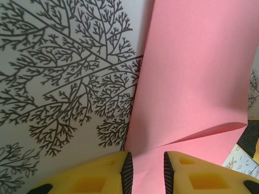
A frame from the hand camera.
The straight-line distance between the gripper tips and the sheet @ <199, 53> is two inches.
